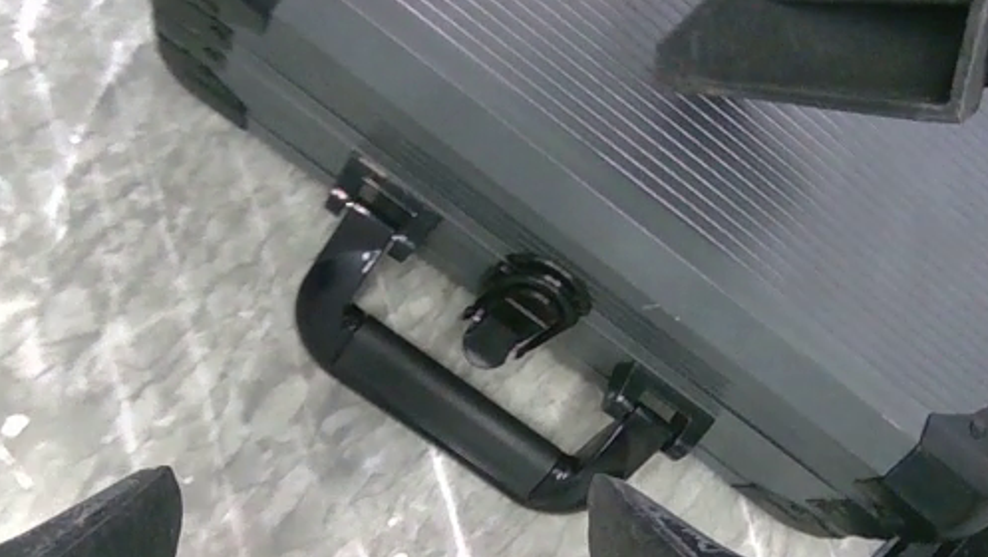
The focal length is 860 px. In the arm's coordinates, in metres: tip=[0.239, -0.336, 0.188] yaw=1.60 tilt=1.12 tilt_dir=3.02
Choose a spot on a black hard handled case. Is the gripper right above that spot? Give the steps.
Black hard handled case: pixel (823, 265)
Where the gripper would land: (265, 536)
Offset right in the image ≈ 0.160 m
Offset up in the image ≈ 0.083 m
Image right, in the arm's axes = (cos(yaw), sin(yaw)) = (cos(1.60), sin(1.60)) = (-0.029, 1.000)
Image up, in the arm's axes = (-sin(yaw), cos(yaw)) = (-1.000, -0.029)
Move = offset right · image right + offset up · image up = 0.160 · (-0.029, 1.000) + 0.083 · (-1.000, -0.029) = (-0.088, 0.158) m
Target = tip + move = (0.239, -0.336) + (-0.088, 0.158) = (0.151, -0.178) m
Distance to move = √((-0.088)² + 0.158²) = 0.181 m
Lined up (within 0.02 m)? 0.181 ≥ 0.02, so no
